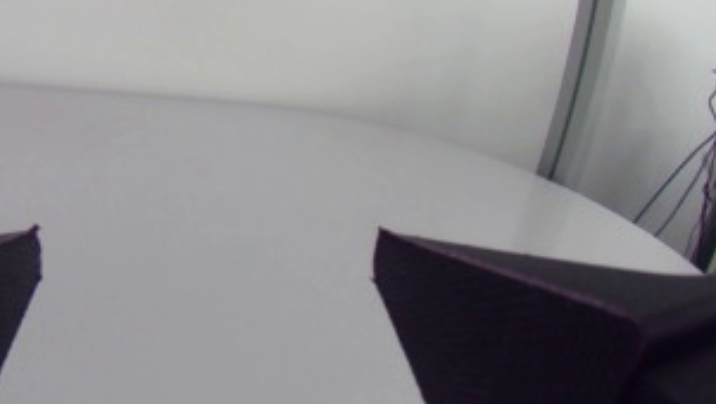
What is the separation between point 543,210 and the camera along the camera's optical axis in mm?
632

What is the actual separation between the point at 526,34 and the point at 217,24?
0.54 metres

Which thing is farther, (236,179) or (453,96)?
(453,96)

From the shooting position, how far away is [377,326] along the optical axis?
1.274 ft

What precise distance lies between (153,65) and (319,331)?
0.53 m

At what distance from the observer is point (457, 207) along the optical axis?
59.6cm

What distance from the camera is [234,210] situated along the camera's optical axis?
19.47 inches

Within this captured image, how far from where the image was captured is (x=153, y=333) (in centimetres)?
32.4

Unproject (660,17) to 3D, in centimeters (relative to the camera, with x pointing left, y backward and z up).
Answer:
(-67.3, -98.7, 34.3)

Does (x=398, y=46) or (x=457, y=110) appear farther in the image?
(x=457, y=110)

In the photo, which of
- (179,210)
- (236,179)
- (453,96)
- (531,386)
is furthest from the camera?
(453,96)

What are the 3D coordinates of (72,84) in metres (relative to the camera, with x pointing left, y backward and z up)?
(0.415, -0.699, 0.167)

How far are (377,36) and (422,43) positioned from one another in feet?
0.27

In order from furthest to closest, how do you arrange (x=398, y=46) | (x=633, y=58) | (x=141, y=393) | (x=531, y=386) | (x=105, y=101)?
(x=633, y=58)
(x=398, y=46)
(x=105, y=101)
(x=141, y=393)
(x=531, y=386)

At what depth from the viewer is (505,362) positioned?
0.07m

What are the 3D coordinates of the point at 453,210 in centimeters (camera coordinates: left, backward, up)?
(-10.4, -58.8, -1.1)

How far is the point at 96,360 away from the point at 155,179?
0.836ft

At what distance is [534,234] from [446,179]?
14.1 centimetres

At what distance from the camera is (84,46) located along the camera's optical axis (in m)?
0.68

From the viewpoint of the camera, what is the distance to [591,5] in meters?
0.66

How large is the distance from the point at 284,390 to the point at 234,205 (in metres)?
0.23

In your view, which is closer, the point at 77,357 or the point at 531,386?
the point at 531,386

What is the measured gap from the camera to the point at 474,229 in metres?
0.56
